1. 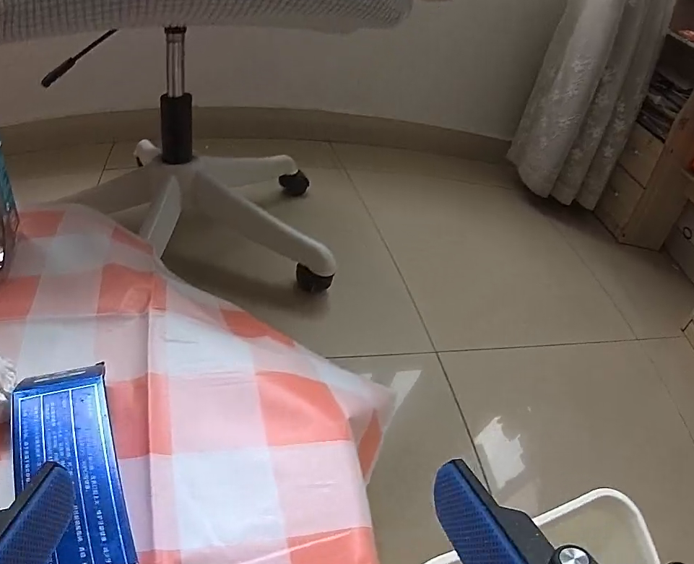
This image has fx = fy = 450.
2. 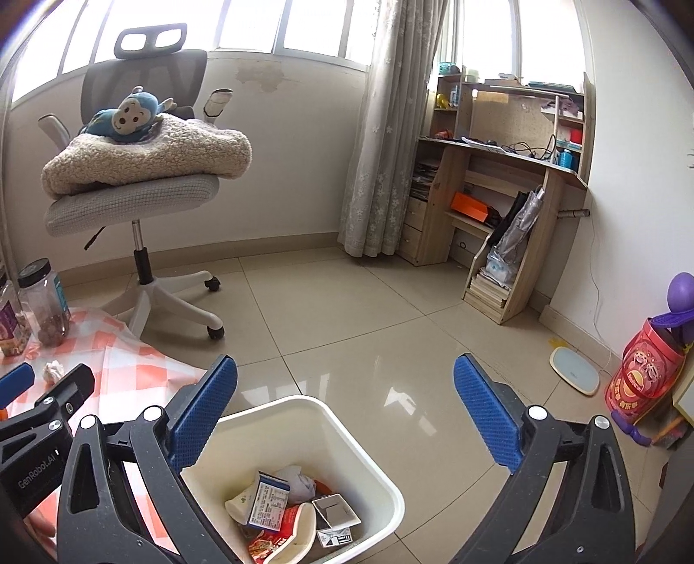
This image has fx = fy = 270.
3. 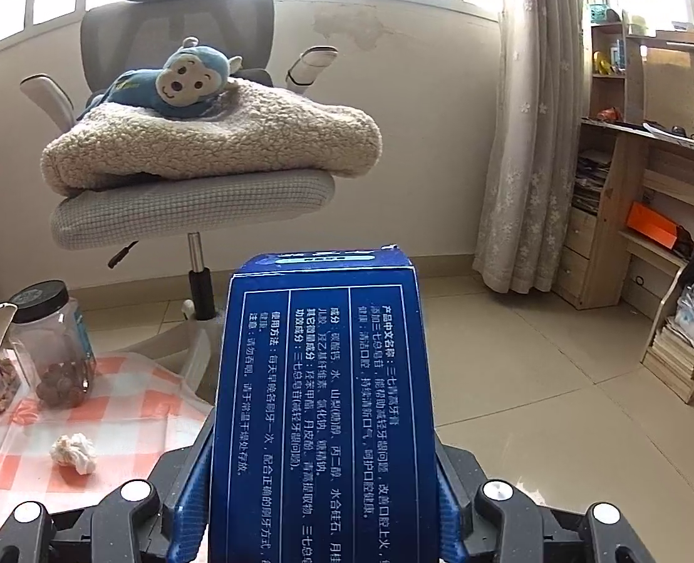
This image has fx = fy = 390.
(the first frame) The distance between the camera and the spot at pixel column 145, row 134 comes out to 107 centimetres.
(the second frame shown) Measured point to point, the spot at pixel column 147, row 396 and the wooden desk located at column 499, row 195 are 160 centimetres apart.
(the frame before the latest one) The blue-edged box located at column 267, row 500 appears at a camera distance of 31 centimetres.
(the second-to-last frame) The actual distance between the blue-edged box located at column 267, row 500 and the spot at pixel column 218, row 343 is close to 55 centimetres.
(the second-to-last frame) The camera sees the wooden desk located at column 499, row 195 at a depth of 123 centimetres.
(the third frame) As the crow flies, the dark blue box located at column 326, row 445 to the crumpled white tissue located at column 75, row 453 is 39 centimetres.
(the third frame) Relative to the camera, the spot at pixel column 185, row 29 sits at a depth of 84 centimetres.
